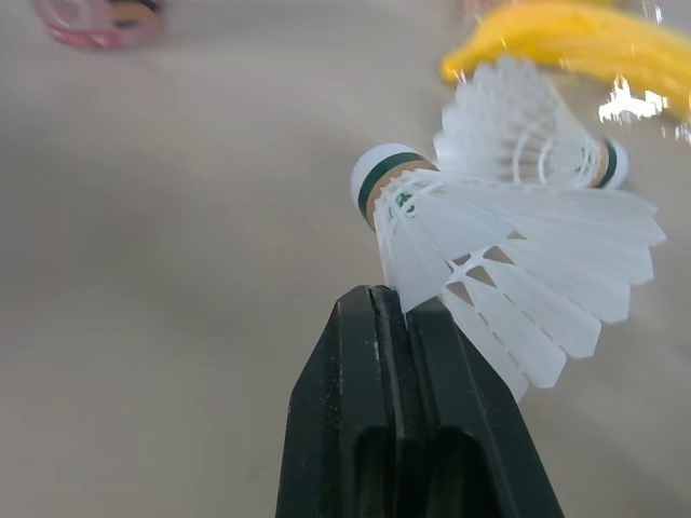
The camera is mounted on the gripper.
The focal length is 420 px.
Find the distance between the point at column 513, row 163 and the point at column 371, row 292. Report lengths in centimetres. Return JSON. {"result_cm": 10.0}
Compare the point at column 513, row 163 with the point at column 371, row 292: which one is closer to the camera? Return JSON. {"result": "point at column 371, row 292"}
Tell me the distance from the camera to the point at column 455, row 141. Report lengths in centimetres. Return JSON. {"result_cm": 16.1}
